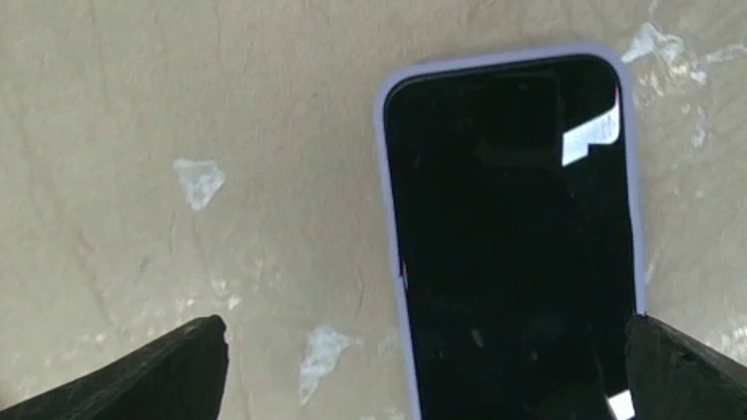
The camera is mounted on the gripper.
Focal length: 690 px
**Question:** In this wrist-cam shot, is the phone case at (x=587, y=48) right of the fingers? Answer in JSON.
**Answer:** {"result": true}

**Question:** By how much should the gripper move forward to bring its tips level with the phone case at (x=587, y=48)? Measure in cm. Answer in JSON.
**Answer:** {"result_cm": 9.5}

